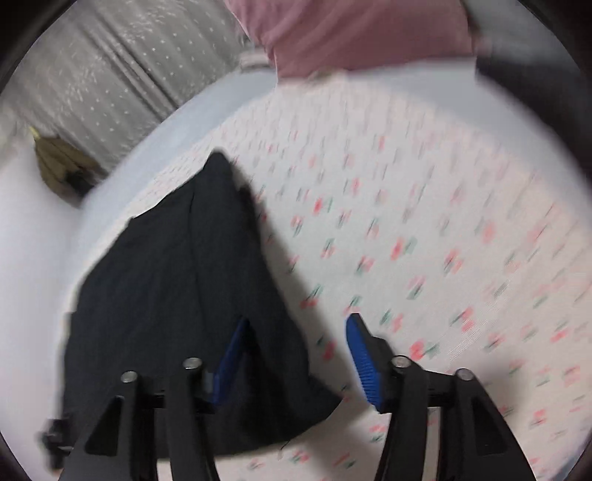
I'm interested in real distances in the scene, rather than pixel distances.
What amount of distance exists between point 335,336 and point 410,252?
90 mm

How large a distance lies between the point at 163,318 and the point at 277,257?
0.480ft

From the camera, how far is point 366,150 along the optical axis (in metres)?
0.24

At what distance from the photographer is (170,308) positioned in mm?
223

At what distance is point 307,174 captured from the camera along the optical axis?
0.26m

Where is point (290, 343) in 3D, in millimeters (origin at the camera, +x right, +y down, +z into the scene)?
(-4, 57, 149)

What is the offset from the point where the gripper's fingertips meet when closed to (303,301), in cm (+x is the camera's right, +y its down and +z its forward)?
(0.4, -0.2, 5.8)

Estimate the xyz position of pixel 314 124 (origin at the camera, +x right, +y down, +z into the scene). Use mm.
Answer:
(28, -210, 312)

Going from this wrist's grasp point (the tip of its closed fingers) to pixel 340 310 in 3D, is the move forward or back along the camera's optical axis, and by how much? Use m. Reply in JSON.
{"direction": "forward", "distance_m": 0.043}

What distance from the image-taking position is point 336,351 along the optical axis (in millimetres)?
159

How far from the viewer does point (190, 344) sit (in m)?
0.19

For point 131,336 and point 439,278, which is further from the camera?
point 131,336

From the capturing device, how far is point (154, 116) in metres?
1.52

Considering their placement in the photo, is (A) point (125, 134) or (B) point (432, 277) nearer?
(B) point (432, 277)

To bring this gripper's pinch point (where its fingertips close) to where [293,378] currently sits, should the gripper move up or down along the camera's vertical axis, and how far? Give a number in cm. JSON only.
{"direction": "down", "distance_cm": 4.2}

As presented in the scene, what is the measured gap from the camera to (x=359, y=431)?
0.402ft

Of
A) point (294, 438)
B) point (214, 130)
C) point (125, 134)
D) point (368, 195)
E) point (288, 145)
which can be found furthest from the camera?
point (125, 134)

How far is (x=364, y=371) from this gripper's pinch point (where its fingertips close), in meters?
0.05

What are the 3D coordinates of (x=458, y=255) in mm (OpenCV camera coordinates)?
(130, -3, 152)

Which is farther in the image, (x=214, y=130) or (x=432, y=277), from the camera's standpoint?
(x=214, y=130)

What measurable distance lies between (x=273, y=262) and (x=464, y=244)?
0.17 meters

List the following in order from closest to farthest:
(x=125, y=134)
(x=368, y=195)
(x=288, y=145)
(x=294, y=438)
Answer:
(x=294, y=438) → (x=368, y=195) → (x=288, y=145) → (x=125, y=134)

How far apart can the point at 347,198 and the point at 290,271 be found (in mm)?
92

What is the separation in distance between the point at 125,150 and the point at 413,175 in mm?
2455

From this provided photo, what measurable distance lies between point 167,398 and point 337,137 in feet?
1.04

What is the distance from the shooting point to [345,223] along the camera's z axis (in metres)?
0.21

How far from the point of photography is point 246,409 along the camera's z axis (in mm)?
131
